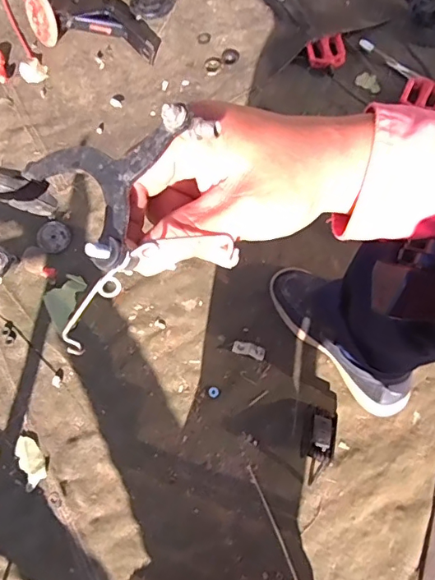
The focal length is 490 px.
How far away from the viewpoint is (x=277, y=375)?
2.559 ft

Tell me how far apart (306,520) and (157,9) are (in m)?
1.021

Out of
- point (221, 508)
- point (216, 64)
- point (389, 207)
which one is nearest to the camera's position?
point (389, 207)

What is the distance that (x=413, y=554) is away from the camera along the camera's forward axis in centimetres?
68.7

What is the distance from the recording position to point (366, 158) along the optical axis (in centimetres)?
25.0

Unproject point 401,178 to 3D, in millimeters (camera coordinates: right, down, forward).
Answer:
(94, -57, 256)

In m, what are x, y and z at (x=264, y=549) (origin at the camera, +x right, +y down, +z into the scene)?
(0.065, 0.362, 0.702)

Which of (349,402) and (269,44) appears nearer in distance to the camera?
(349,402)

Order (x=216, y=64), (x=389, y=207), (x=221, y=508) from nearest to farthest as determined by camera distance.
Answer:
1. (x=389, y=207)
2. (x=221, y=508)
3. (x=216, y=64)

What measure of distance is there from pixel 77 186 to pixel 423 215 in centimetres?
76.2

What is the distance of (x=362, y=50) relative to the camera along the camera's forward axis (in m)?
0.995

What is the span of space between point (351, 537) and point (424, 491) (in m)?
0.120

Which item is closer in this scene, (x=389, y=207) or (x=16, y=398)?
(x=389, y=207)

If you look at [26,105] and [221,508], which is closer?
[221,508]

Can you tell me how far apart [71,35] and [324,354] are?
0.829 metres

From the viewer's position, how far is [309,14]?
104.9cm

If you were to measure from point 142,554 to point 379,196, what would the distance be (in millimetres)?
639

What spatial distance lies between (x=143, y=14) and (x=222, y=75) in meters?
0.270

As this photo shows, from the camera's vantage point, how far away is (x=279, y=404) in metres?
0.767

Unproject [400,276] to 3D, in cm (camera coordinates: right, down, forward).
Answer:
(10.4, -0.8, 28.5)

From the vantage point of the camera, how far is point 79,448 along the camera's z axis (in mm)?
752

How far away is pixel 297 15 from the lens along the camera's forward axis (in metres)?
1.047

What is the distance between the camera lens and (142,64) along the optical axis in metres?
1.007
